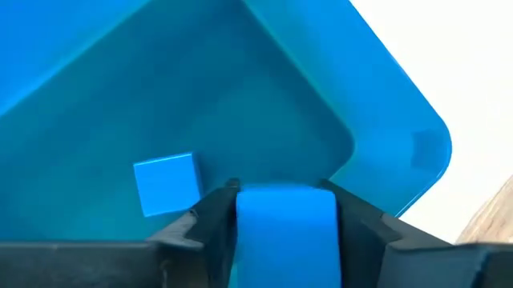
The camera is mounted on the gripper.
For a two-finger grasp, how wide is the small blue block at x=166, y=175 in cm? Approximately 3.0 cm
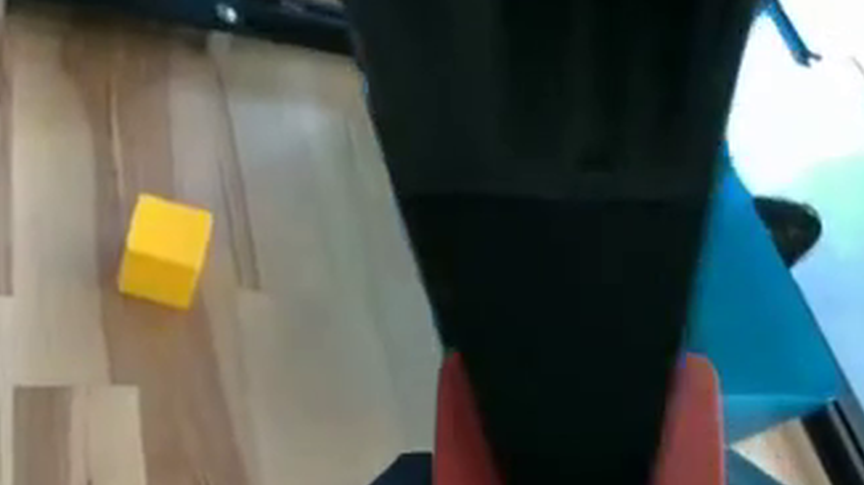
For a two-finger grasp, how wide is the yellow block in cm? Approximately 2.9 cm
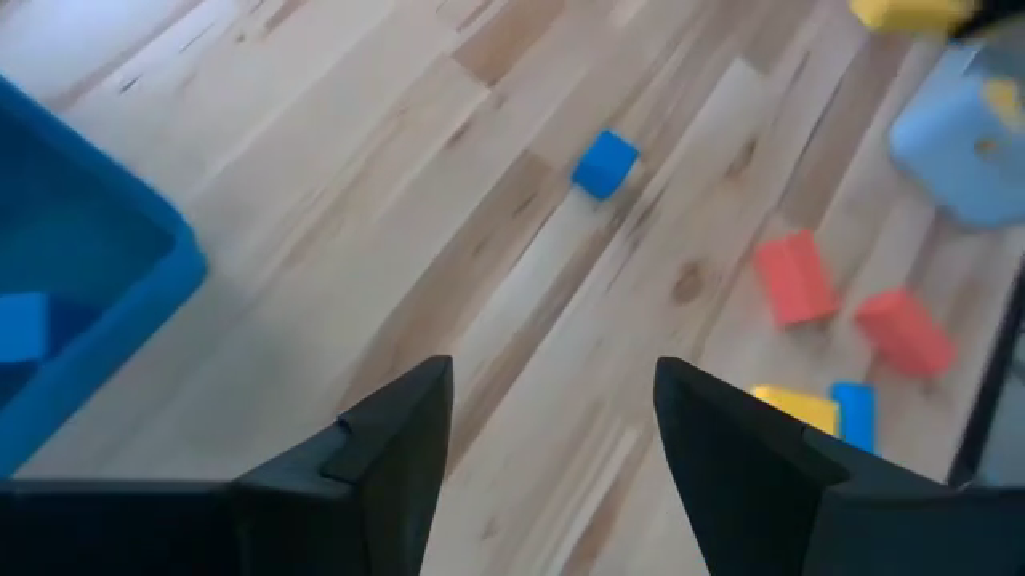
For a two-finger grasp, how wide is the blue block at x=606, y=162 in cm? Approximately 3.0 cm
